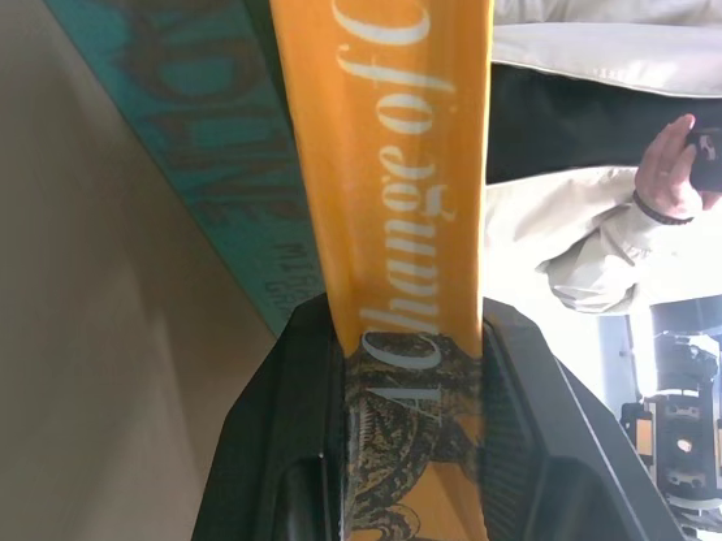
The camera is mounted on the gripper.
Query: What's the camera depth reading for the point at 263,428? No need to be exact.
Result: 6cm
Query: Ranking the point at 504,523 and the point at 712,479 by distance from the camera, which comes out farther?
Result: the point at 712,479
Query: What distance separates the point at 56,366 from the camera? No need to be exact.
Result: 8cm
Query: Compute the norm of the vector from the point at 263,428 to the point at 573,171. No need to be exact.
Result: 66cm
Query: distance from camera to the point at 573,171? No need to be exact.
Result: 65cm
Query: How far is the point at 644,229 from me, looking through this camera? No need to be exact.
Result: 63cm
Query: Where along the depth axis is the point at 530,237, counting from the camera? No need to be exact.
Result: 71cm
